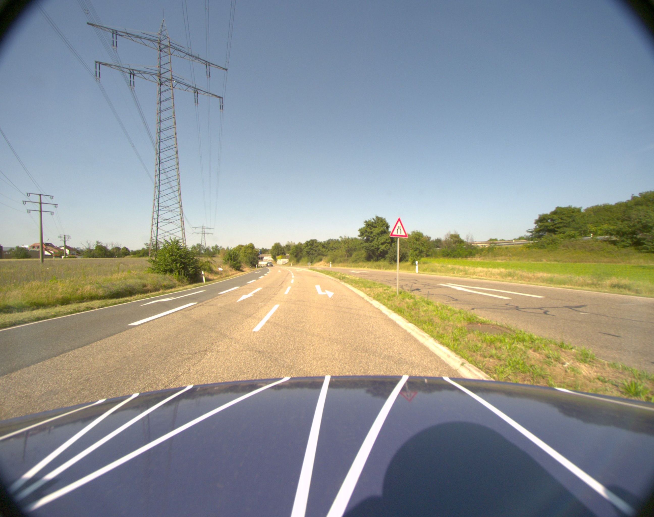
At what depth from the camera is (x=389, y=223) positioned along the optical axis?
3955 centimetres

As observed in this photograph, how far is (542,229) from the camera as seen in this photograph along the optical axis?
73.2 meters

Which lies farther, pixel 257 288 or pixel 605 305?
pixel 257 288

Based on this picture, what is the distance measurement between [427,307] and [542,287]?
8.63m

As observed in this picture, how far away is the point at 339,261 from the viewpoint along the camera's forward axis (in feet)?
182

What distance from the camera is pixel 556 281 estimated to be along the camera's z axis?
496 inches

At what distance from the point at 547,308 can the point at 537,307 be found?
9.6 inches

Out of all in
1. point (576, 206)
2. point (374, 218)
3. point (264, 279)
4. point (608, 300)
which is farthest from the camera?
point (576, 206)

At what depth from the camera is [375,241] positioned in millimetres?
38890

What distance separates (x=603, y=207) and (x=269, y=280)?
305 ft

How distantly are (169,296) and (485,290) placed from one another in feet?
53.0

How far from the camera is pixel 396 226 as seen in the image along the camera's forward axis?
8399 millimetres

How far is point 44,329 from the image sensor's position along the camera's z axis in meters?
6.42

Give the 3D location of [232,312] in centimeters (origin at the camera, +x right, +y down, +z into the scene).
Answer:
(-327, 175, 781)

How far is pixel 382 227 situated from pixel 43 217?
77634 millimetres

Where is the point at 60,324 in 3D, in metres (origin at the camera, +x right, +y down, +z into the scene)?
(-8.06, 1.91, 6.92)

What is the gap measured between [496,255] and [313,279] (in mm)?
45058

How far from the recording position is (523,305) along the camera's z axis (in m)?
7.46

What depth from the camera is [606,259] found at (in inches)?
1247

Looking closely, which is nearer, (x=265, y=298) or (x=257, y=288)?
(x=265, y=298)

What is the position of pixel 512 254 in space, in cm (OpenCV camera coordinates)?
(3657, -140, 4559)

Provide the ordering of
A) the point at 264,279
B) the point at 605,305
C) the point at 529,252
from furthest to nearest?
the point at 529,252, the point at 264,279, the point at 605,305

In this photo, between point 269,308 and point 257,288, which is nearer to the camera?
point 269,308
